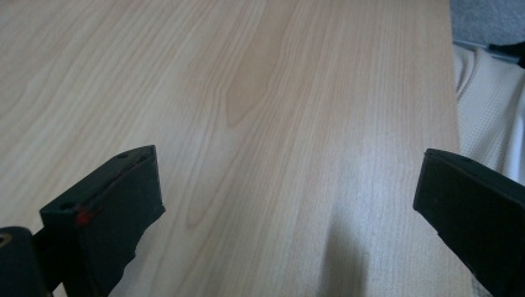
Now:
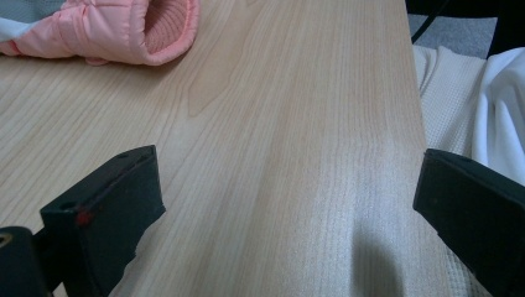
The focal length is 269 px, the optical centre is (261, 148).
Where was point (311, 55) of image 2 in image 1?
[350, 61]
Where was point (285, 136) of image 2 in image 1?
[324, 153]
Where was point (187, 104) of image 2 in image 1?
[226, 111]
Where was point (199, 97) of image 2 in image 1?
[238, 104]
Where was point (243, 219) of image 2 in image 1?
[285, 238]
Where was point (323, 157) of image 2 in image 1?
[361, 179]
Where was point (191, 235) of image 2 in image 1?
[237, 251]
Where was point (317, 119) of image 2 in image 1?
[355, 136]
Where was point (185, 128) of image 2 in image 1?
[225, 138]
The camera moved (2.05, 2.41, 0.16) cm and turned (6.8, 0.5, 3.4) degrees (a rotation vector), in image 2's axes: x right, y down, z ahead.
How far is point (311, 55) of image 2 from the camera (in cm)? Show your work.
Match in image 1: (350, 61)
Lens distortion: small
Without the rotation = (350, 61) rotated by (-6.8, -0.5, -3.4) degrees = (340, 90)
Parallax in y = 90 - 55 = 35 px
Pixels from centre = 90 - 148 = -58 px
Depth = (focal length · move down - pixels from centre · move ahead) / parallax = (269 · 2.41 - (-58) · 0.16) / 35 = (648.29 - (-9.28)) / 35 = 657.57 / 35 = 18.8 cm
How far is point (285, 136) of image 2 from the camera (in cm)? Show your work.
Match in image 1: (324, 153)
Lens distortion: small
Without the rotation = (324, 153) rotated by (-6.8, -0.5, -3.4) degrees = (323, 181)
Parallax in y = 181 - 136 = 45 px
Pixels from centre = 181 - 148 = 33 px
Depth = (focal length · move down - pixels from centre · move ahead) / parallax = (269 · 2.41 - 33 · 0.16) / 45 = (648.29 - 5.28) / 45 = 643.01 / 45 = 14.3 cm
